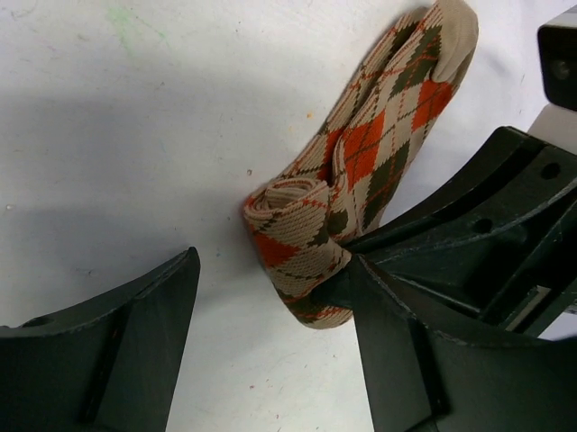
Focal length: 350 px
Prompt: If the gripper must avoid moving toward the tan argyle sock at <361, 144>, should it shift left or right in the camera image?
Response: Left

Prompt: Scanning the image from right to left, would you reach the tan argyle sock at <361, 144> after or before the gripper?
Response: Before

